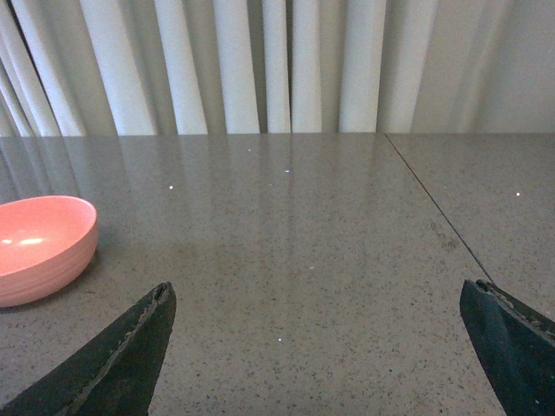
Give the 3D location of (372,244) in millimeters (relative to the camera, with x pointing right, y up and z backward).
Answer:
(103, -39, -385)

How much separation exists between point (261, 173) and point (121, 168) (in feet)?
0.77

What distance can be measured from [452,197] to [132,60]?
0.60 metres

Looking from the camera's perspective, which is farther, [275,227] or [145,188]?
[145,188]

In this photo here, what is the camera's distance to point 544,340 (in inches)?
2.82

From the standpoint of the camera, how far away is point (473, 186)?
19.75 inches

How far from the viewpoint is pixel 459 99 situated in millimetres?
711

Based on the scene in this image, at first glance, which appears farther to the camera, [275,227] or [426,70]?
[426,70]

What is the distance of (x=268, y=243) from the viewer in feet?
1.28

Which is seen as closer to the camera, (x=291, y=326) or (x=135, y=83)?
(x=291, y=326)

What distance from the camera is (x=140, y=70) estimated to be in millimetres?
677

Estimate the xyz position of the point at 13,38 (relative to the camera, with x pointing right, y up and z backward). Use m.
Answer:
(-0.473, 0.304, -0.634)

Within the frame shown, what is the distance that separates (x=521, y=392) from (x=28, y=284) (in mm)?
318

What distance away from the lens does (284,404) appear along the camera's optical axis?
232 mm

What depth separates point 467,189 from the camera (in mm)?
494

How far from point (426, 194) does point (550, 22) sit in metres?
0.44

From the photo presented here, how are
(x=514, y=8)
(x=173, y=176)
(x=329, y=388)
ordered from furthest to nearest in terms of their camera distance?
1. (x=514, y=8)
2. (x=173, y=176)
3. (x=329, y=388)

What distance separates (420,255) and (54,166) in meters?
0.58

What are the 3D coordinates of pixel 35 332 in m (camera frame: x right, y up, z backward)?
(-0.197, -0.102, -0.285)

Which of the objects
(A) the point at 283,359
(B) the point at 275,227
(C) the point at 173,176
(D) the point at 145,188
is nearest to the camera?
(A) the point at 283,359

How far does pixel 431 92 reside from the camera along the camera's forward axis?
699mm

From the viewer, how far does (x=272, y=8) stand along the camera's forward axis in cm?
59.7

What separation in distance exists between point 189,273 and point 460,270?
265 millimetres
